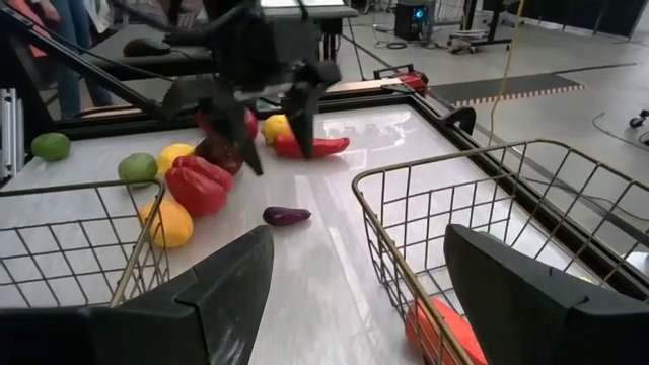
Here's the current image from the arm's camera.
the depth at the red chili located at (x=328, y=146)? I need it in centimeters. Not visible? Then just say skip.
=> roughly 53 centimeters
Distance of the surface at (x=517, y=123) from the lens? I need it in centimeters.
=> roughly 253 centimeters
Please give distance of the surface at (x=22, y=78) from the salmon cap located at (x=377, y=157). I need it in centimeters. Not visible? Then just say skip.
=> skip
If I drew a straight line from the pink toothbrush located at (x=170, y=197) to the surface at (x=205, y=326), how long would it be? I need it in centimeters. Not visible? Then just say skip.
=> skip
